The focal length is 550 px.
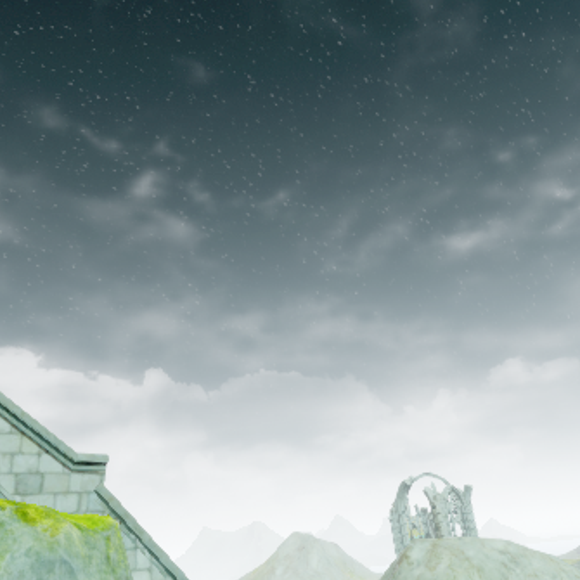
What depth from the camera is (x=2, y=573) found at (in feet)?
16.5

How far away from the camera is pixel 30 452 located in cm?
1122

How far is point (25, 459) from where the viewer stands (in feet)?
36.5

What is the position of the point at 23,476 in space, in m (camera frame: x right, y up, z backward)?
(-5.21, -3.68, -10.97)

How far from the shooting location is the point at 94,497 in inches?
457

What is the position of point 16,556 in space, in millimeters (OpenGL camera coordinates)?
(-2529, -2480, -5193)

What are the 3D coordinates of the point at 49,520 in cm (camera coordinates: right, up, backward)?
(-248, -239, -579)

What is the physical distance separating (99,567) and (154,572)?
21.9 ft

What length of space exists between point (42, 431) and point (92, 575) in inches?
254

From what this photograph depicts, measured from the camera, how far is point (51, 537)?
5560 mm

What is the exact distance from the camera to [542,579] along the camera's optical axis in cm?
3274

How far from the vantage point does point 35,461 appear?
11214 mm

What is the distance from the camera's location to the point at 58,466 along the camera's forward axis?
11.4 metres

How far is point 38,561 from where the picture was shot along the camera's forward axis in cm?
529
